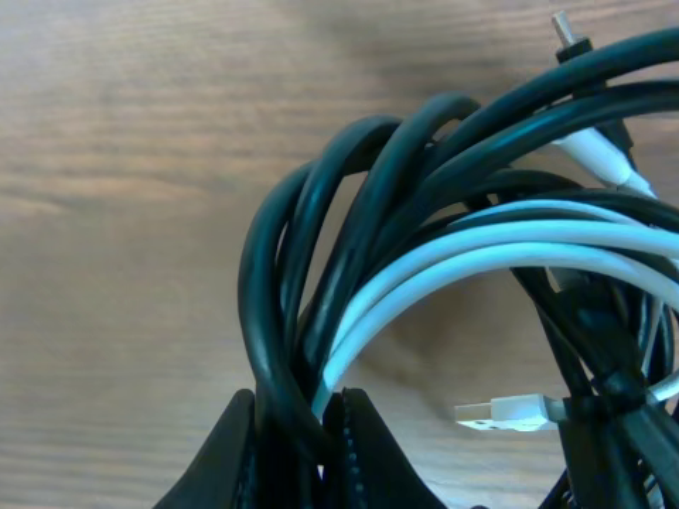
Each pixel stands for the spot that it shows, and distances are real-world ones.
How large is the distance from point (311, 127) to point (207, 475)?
21.8 centimetres

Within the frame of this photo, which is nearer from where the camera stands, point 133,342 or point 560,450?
point 560,450

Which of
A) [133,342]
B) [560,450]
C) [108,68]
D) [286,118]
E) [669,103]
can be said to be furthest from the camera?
[108,68]

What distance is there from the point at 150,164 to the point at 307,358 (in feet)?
0.70

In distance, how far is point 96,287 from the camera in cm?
24.3

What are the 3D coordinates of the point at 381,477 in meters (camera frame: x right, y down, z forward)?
(0.005, 0.030, 0.061)

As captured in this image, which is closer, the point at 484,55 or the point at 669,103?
the point at 669,103

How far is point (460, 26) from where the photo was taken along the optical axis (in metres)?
0.26

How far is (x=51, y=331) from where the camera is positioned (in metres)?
0.24

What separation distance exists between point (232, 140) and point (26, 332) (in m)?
0.16

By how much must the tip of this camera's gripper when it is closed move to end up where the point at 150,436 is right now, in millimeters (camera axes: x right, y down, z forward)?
(-86, 57, 127)

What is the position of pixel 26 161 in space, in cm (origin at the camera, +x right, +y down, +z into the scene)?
(-19.4, -5.7, 26.8)

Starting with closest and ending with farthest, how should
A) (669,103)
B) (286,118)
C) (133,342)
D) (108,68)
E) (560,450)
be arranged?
(669,103) < (560,450) < (133,342) < (286,118) < (108,68)

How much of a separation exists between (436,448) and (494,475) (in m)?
0.03

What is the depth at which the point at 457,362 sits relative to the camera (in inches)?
8.57

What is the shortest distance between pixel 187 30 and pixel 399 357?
0.23 m

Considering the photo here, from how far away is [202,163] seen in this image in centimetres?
25.5

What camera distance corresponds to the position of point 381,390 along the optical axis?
0.22m

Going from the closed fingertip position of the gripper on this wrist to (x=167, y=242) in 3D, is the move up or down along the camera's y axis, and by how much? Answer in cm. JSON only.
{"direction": "up", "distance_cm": 4.0}

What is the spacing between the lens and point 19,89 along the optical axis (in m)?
0.28

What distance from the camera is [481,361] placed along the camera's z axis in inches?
8.54

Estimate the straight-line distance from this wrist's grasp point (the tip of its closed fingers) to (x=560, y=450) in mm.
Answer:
160

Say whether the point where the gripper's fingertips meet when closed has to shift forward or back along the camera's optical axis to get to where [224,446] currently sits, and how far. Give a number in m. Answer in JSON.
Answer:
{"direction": "back", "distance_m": 0.027}

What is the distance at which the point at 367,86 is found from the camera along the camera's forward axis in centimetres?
25.6

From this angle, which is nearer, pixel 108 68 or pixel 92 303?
pixel 92 303

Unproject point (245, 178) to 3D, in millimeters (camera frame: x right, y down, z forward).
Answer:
(-52, -42, 250)

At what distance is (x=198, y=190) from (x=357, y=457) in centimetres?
21.1
